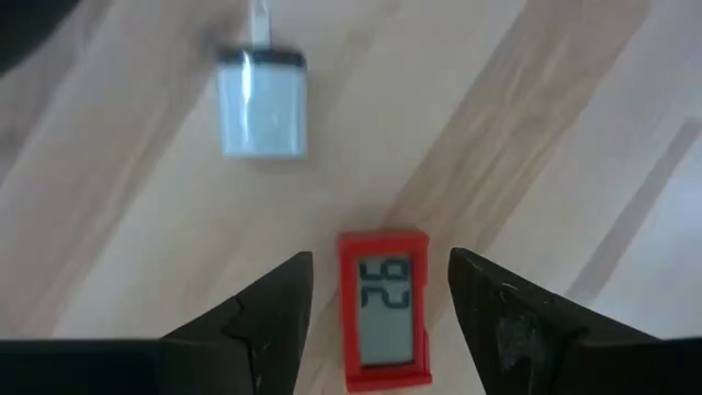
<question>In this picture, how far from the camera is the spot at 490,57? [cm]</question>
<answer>14.5 cm.</answer>
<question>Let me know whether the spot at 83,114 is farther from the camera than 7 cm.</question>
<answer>Yes.</answer>
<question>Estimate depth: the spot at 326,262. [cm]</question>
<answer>14.9 cm.</answer>
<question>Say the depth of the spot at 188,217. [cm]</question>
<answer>14.2 cm.</answer>
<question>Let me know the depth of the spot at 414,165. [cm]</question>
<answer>14.7 cm.</answer>
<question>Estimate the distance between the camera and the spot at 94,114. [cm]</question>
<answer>13.4 cm.</answer>
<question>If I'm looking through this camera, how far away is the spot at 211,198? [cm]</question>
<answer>14.2 cm.</answer>
